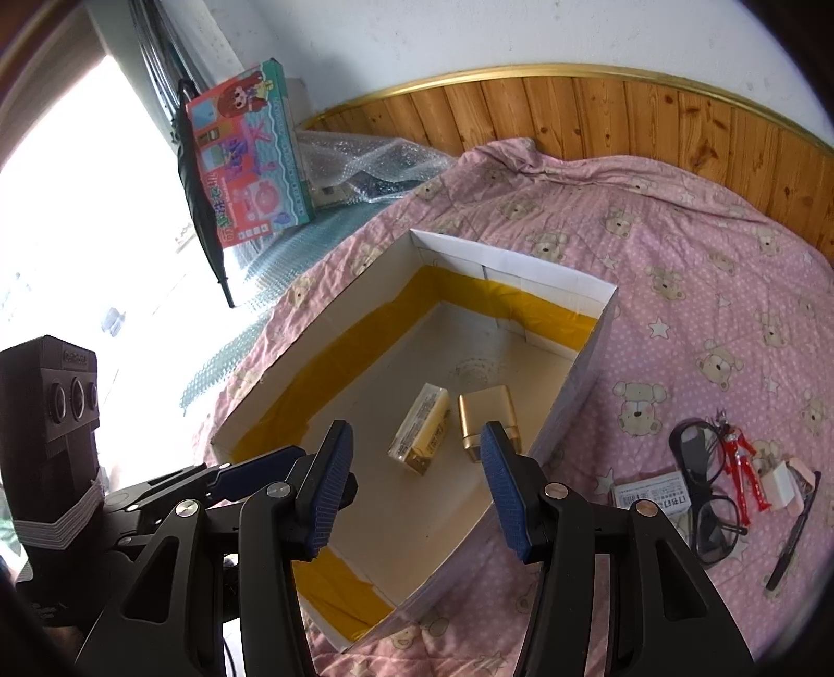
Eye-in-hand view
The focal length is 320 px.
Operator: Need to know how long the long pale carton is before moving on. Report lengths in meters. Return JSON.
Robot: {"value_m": 0.076}
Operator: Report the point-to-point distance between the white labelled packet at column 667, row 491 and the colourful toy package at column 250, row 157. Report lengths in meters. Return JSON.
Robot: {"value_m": 1.001}
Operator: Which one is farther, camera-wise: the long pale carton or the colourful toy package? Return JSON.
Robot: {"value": "colourful toy package"}
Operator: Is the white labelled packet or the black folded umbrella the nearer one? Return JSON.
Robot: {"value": "white labelled packet"}
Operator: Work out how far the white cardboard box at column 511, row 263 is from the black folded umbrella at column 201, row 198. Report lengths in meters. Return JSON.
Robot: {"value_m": 0.762}
